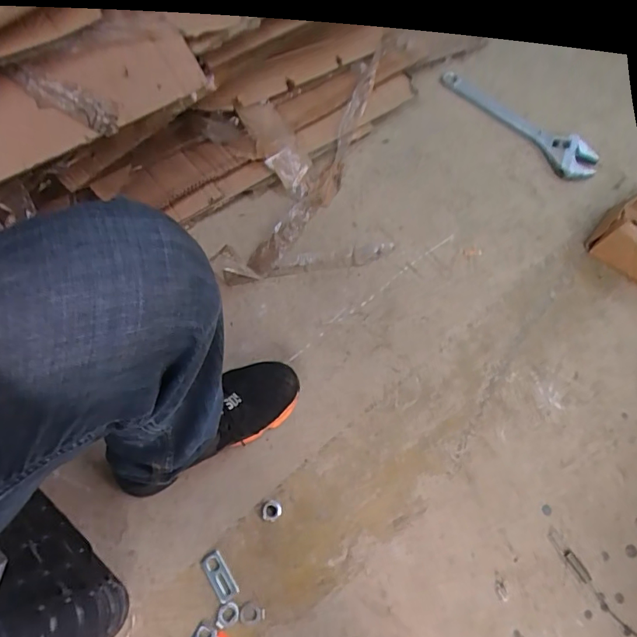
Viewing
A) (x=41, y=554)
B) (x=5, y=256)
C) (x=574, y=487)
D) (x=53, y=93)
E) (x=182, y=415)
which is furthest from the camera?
(x=574, y=487)

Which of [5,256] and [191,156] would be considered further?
[191,156]

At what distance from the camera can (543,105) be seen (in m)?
0.900

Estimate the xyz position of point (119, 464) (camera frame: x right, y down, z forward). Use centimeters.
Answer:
(-21.7, 15.9, 49.5)

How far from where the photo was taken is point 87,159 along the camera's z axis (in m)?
0.682

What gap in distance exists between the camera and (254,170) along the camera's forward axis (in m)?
0.798

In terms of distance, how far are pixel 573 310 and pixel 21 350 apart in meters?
0.799

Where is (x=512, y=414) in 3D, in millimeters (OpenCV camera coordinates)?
(294, 146, 688)

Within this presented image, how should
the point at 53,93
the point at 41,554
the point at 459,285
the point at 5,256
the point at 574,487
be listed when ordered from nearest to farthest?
the point at 5,256
the point at 41,554
the point at 53,93
the point at 574,487
the point at 459,285

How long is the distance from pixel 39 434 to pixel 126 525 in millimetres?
447

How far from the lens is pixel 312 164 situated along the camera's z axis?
2.682 feet

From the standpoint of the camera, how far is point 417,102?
924 mm

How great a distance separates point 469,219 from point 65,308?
74.6 centimetres

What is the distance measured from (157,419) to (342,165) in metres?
0.623

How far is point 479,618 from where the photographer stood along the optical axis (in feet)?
1.917

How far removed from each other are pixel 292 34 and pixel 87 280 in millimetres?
665

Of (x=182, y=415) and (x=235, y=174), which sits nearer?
(x=182, y=415)

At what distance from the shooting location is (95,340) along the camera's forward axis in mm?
211

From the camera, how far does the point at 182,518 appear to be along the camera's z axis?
612mm

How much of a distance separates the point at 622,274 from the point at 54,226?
2.882 ft

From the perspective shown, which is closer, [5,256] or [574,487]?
[5,256]

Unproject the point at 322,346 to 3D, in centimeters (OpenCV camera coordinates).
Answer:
(0.7, 4.3, 71.2)

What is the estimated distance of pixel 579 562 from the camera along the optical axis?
0.618 meters
